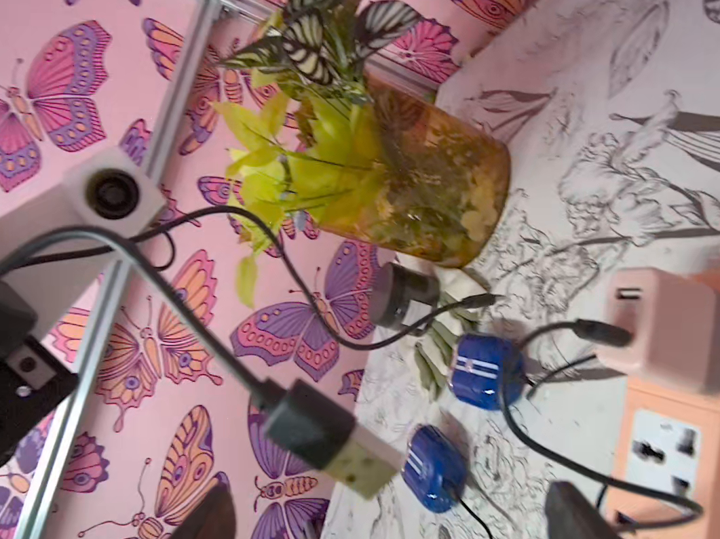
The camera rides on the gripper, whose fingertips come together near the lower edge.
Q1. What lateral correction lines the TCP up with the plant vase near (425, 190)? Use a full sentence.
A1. Lining my fingers up with the plant vase near (425, 190) takes a sideways move of 0.032 m to the right.

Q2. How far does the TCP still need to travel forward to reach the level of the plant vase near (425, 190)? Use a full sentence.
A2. Only counting the approach direction, the plant vase near (425, 190) is forward of the fingertip plane by 0.354 m.

